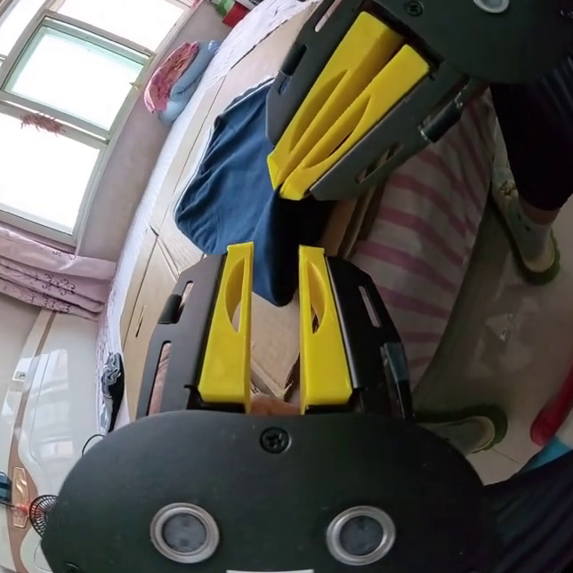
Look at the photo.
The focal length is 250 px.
<question>Using depth, how far is pixel [133, 281] from pixel [139, 127]? Give it in cm. Answer in JSON.</question>
<answer>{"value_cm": 214}</answer>
<question>Out of pixel [462, 246] and pixel [42, 251], which is closer in? Answer in JSON.</question>
<answer>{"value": "pixel [462, 246]"}</answer>
<question>Estimate depth: pixel [147, 181]. Give it in cm. Answer in JSON.</question>
<answer>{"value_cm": 249}</answer>
<question>Seen from the camera, which is farther off, pixel [139, 127] or pixel [142, 221]? Answer in JSON.</question>
<answer>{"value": "pixel [139, 127]"}</answer>
<question>closest to cam between pixel [133, 281] and pixel [348, 207]? Answer in JSON.</question>
<answer>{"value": "pixel [348, 207]"}</answer>
<question>Find the real distance, not the image one, between pixel [147, 181] and pixel [142, 221]. Give it in cm. Answer in JSON.</question>
<answer>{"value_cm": 106}</answer>
